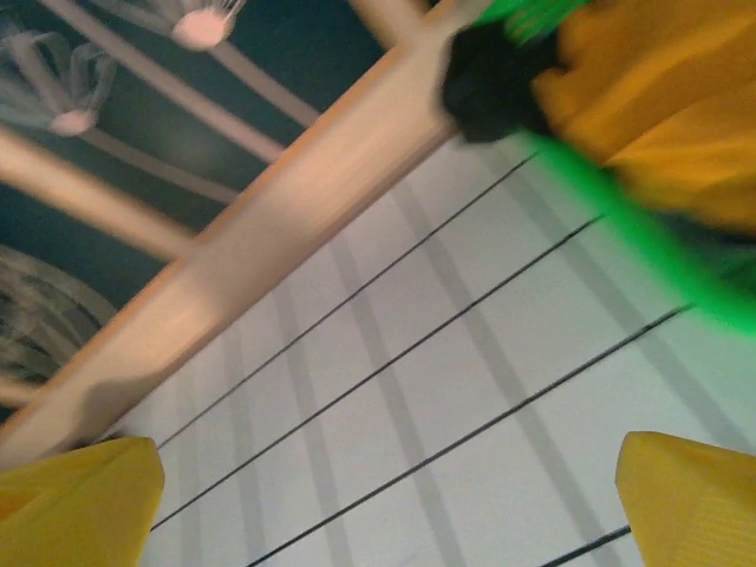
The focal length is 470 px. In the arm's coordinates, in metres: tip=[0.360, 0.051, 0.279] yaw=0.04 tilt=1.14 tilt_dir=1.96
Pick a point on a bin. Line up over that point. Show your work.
Bin: at (614, 213)
Spot straight below the gripper: (661, 536)
Offset right in the image ≈ 0.042 m (measured parallel to the ground, though from here the point appears left of the landing spot)
Offset up in the image ≈ 0.159 m
Image right, in the arm's axes = (cos(yaw), sin(yaw)) = (cos(0.04), sin(0.04)) = (0.999, 0.040)
Image up, in the arm's axes = (-sin(yaw), cos(yaw)) = (-0.040, 0.999)
Move = offset right × image right + offset up × image up = 0.042 × (0.999, 0.040) + 0.159 × (-0.040, 0.999) = (0.036, 0.161) m
Goal = tip + move = (0.360, 0.051) + (0.036, 0.161) = (0.396, 0.212) m
Length of the move = √(0.036² + 0.161²) = 0.165 m
Lined up to begin with (within 0.02 m)? 0.165 ≥ 0.02, so no
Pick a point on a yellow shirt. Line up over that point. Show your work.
Yellow shirt: at (662, 95)
Spot straight below the gripper: (661, 536)
Offset right in the image ≈ 0.086 m
Offset up in the image ≈ 0.209 m
Image right, in the arm's axes = (cos(yaw), sin(yaw)) = (cos(0.04), sin(0.04)) = (0.999, 0.040)
Image up, in the arm's axes = (-sin(yaw), cos(yaw)) = (-0.040, 0.999)
Move = offset right × image right + offset up × image up = 0.086 × (0.999, 0.040) + 0.209 × (-0.040, 0.999) = (0.078, 0.212) m
Goal = tip + move = (0.360, 0.051) + (0.078, 0.212) = (0.438, 0.263) m
Length of the move = √(0.078² + 0.212²) = 0.226 m
Lined up to begin with (within 0.02 m)? 0.226 ≥ 0.02, so no
